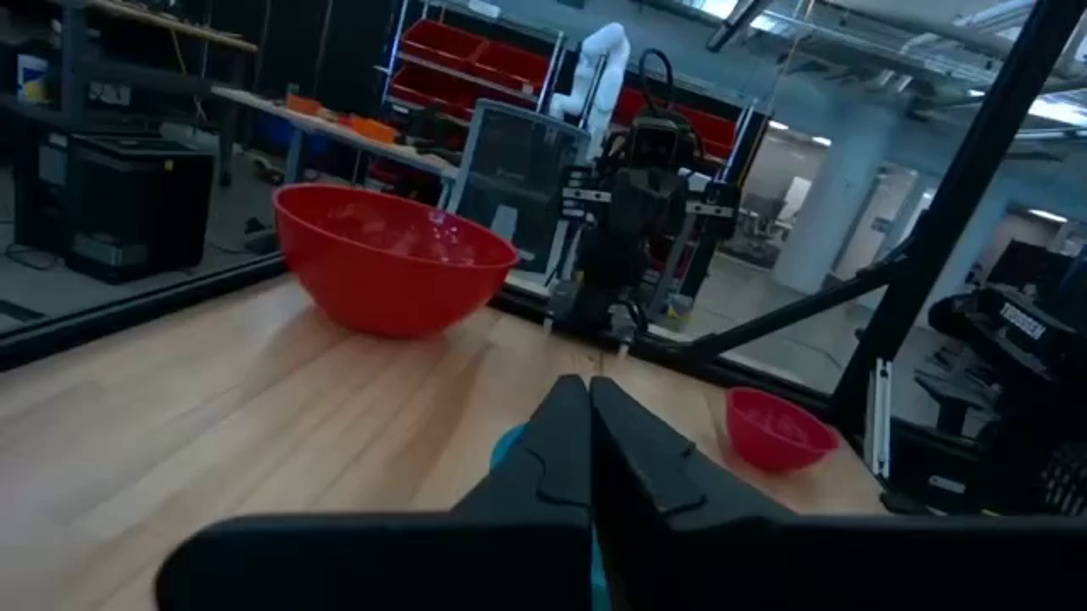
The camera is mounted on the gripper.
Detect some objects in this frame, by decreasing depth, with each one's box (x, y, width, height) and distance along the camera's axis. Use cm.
red plastic bin: [453, 83, 82, 38]; 343.1 cm
red plastic bin: [391, 64, 79, 50]; 342.5 cm
red plastic bin: [469, 41, 80, 54]; 342.2 cm
red plastic bin: [401, 20, 85, 51]; 339.3 cm
orange plastic object: [285, 93, 36, 22]; 276.0 cm
orange plastic object: [345, 114, 51, 30]; 270.5 cm
wooden workbench: [212, 87, 247, 96]; 249.4 cm
black office chair: [448, 100, 141, 173]; 218.4 cm
black computer case: [66, 136, 148, 146]; 206.8 cm
small red bowl: [725, 387, 114, 85]; 53.7 cm
large red bowl: [273, 185, 243, 153]; 44.1 cm
wooden workbench: [0, 278, 880, 333]; 32.3 cm

